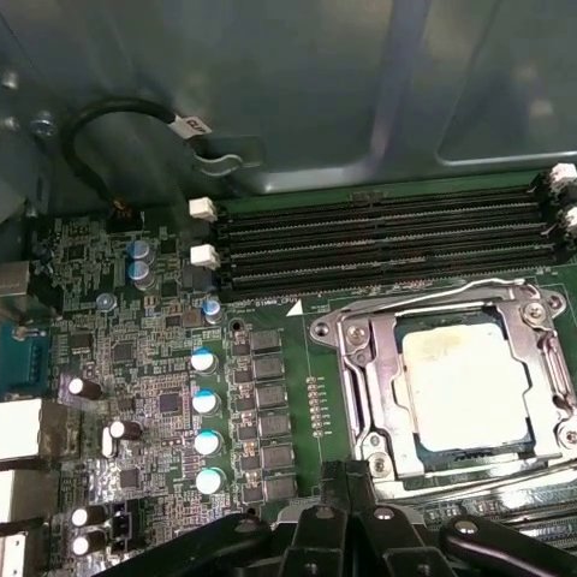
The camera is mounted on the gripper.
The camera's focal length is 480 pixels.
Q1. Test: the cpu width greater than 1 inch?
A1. Yes

